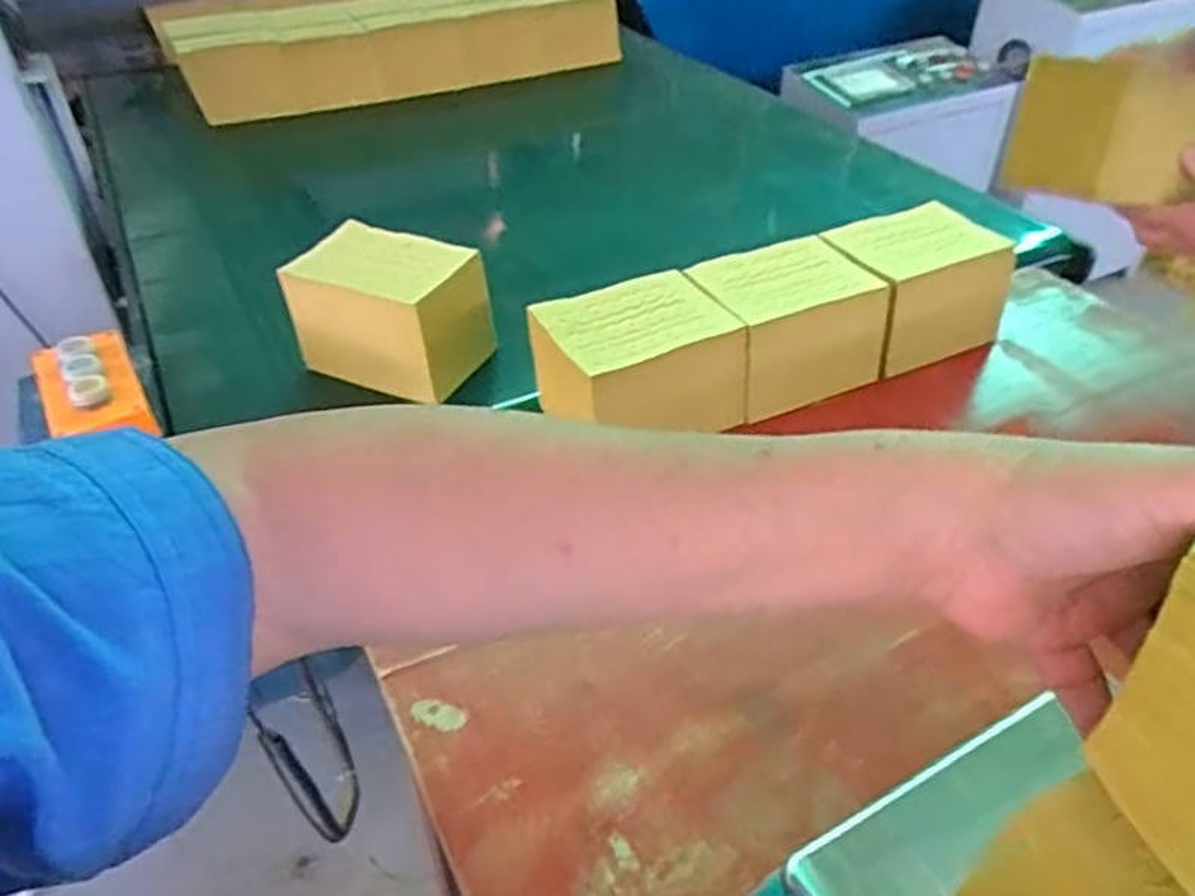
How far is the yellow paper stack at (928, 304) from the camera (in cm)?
93.1
